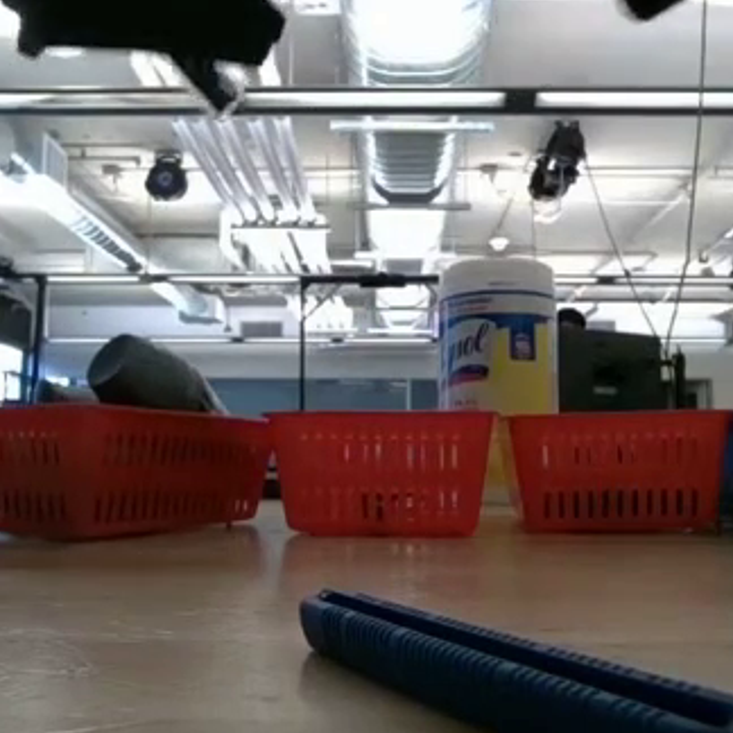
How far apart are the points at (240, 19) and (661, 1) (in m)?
0.171
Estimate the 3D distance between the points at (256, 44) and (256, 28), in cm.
0.6
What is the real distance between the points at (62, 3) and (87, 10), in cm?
0.8
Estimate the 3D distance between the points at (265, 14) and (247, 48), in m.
0.015
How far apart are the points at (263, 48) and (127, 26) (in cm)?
4.5
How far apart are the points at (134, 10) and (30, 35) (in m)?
0.034
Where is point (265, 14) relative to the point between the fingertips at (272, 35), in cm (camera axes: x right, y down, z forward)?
-0.2, -0.7, 0.0
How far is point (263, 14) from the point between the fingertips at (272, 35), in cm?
0.8
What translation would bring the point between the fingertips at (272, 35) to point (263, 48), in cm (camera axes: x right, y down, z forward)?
-0.2, 0.7, -0.4
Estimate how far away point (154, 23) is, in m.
0.248
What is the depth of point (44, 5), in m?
0.234
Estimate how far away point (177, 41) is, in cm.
25.4
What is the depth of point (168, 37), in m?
0.252
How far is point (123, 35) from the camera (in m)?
0.251
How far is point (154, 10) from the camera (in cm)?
24.4
